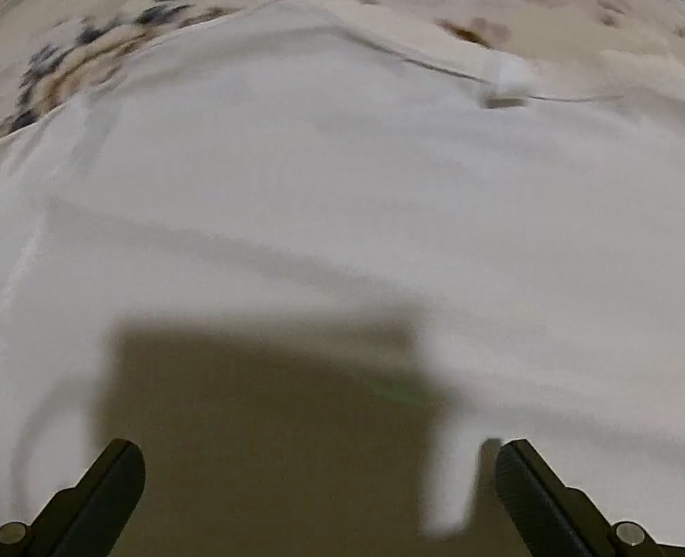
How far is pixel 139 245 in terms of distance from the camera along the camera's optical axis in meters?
0.185

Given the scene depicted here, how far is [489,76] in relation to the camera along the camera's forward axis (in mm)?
182

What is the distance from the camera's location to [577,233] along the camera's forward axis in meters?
0.151

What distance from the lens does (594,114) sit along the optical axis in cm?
16.9

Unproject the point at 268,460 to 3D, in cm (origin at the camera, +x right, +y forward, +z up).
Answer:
(-2.6, 14.2, -6.5)

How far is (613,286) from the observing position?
141 millimetres

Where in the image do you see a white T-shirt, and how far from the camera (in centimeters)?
(385, 235), 16.5 centimeters

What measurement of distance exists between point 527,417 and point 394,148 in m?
0.120

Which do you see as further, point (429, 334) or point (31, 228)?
point (31, 228)

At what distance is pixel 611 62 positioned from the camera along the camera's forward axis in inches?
7.03

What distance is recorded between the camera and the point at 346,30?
0.680 ft

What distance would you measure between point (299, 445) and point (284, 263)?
7.0 centimetres

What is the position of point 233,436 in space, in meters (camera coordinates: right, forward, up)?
(-0.040, 0.147, -0.058)

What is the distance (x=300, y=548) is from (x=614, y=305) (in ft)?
0.477

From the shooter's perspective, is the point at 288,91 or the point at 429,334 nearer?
the point at 429,334

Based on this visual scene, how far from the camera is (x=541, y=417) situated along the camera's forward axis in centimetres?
13.1

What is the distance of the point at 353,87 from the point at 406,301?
0.110 meters
